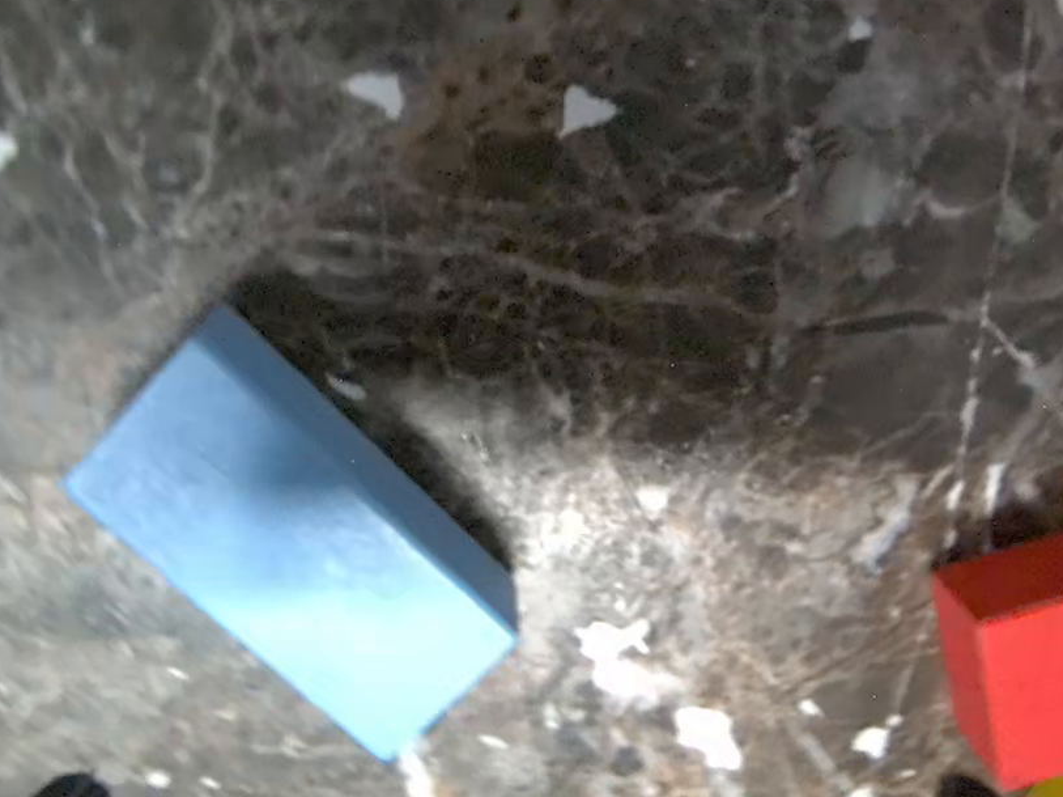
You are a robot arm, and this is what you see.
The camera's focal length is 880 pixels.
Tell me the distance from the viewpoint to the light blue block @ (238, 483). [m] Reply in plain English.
0.117 meters from the camera.

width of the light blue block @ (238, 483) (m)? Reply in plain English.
Something like 0.031 meters.

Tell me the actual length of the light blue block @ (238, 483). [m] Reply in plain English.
Approximately 0.059 meters.

